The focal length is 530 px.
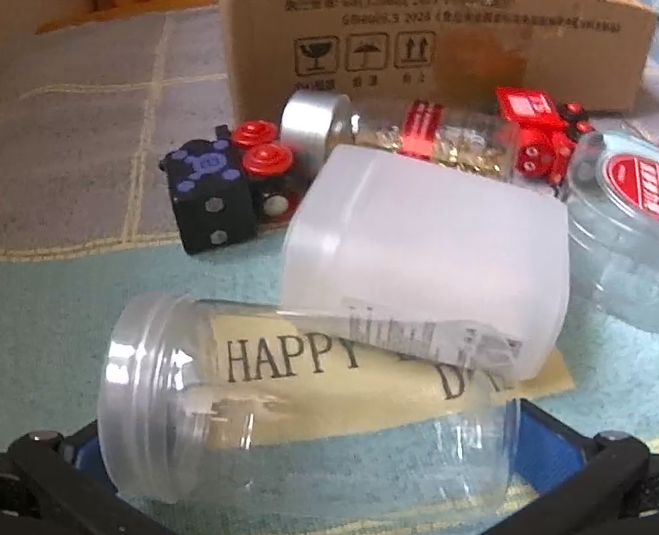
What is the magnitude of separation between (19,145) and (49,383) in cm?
16.5

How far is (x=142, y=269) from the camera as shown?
0.19m

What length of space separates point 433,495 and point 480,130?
129 millimetres

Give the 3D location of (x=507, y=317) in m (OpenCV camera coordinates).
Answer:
(0.049, 0.013, 0.138)

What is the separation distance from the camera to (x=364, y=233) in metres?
0.15

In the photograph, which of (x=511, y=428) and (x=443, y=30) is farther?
(x=443, y=30)

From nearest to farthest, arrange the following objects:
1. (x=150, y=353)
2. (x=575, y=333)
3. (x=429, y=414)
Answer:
1. (x=150, y=353)
2. (x=429, y=414)
3. (x=575, y=333)

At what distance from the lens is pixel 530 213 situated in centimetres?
15.8

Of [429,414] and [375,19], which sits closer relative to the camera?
[429,414]

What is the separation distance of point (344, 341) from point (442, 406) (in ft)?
0.13

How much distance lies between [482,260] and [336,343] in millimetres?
56

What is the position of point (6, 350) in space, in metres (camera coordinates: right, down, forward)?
(-0.114, 0.029, 0.159)

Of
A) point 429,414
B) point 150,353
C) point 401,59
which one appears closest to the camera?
point 150,353

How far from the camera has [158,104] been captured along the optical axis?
28.2 centimetres

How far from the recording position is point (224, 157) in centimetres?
19.8

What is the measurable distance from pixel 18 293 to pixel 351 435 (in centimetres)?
13.6

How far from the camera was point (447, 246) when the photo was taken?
144 millimetres

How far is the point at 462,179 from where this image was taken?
16.8 centimetres

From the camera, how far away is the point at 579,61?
255 millimetres

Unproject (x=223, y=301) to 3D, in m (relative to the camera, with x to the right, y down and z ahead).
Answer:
(-0.037, 0.012, 0.181)

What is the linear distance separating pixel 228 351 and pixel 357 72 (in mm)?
145

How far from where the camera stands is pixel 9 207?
8.39 inches

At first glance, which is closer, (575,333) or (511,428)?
(511,428)
